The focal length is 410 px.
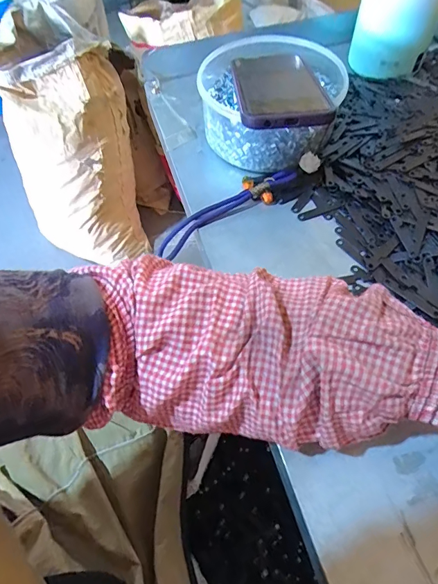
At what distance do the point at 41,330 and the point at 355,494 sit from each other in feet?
0.735

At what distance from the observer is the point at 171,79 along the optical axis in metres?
0.541

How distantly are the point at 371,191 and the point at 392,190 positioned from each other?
1.9 cm

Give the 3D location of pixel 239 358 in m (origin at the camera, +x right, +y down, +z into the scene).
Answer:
(0.013, 0.041, 0.256)

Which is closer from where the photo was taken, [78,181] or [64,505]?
[64,505]

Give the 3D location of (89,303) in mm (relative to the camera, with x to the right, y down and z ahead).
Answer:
(-81, 7, 257)

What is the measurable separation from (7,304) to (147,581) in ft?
1.089

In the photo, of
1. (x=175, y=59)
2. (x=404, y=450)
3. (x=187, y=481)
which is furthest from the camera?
(x=175, y=59)

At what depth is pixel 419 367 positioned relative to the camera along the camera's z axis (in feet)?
0.783

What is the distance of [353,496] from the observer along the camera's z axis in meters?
0.273

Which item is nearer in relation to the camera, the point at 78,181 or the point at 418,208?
the point at 418,208

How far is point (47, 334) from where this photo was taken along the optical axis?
9.05 inches

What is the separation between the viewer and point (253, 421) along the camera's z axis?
27.2 centimetres

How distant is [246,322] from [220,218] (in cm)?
17.2

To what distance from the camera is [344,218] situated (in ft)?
1.307

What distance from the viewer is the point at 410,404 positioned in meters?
0.243

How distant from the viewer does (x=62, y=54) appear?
1022 mm

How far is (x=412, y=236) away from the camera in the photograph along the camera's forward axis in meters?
0.367

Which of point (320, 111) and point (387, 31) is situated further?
point (387, 31)

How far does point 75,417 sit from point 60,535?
24.2 cm

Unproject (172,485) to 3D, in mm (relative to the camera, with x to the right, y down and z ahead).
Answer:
(-51, 212, 455)

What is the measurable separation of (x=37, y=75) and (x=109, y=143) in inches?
9.08

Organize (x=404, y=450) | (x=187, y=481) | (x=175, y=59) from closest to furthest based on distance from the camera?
(x=404, y=450), (x=187, y=481), (x=175, y=59)
